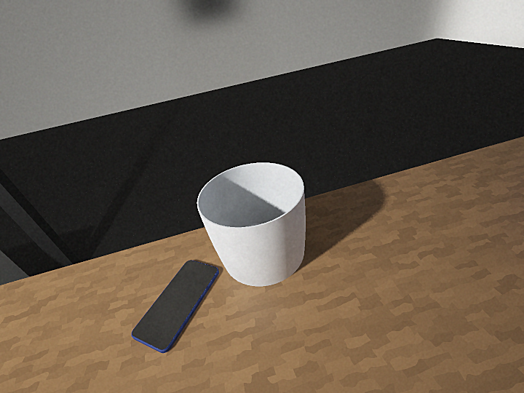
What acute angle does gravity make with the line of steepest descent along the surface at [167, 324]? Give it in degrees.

90

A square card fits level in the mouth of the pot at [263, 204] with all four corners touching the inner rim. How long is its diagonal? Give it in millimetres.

163

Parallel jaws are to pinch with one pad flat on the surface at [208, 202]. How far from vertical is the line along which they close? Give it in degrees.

89

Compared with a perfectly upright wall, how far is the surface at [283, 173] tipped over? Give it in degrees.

0

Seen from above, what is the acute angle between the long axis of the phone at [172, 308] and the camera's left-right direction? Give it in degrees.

66

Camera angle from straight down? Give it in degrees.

53

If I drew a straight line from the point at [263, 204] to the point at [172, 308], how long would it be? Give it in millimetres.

244

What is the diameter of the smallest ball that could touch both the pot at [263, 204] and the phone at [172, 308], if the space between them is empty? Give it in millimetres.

12

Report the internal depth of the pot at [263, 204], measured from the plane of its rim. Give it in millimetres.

136

